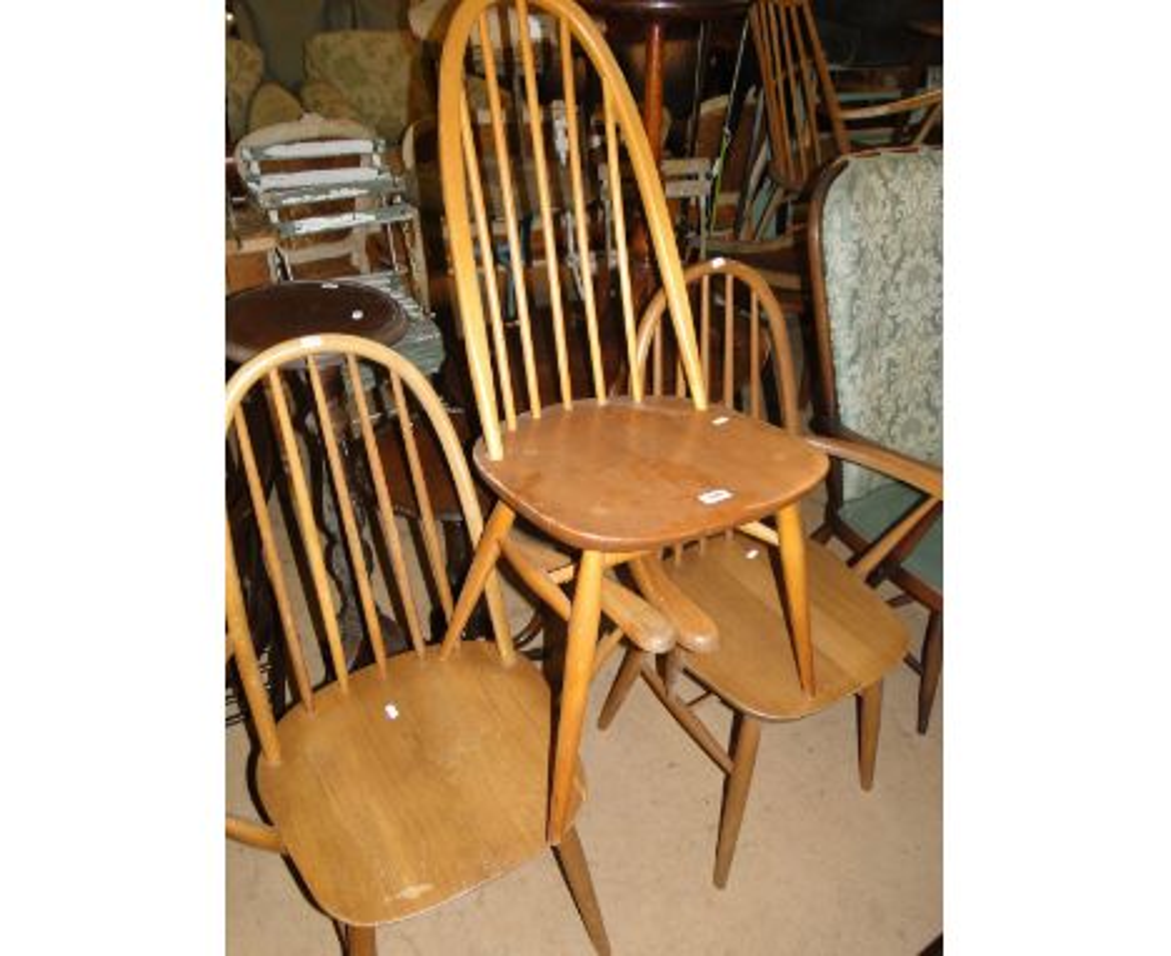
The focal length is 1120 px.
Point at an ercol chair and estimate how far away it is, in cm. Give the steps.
Pixel: (749, 566)
Endpoints: (724, 882), (739, 266)
Size in pixels = √((739 − 724)² + (882 − 266)²) = 616 px
Actual size ≈ 85.8 cm
Depth = focal length × actual size ÷ size in pixels = 1120 × 85.8 ÷ 616 = 156.0 cm
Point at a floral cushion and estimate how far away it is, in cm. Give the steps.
Pixel: (887, 304)
Endpoints: (884, 153), (887, 481)
Size in pixels = √((887 − 884)² + (481 − 153)²) = 328 px
Actual size ≈ 49.2 cm
Depth = focal length × actual size ÷ size in pixels = 1120 × 49.2 ÷ 328 = 168.0 cm
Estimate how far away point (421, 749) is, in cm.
132.7
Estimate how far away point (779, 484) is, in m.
1.272
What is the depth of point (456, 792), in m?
1.278
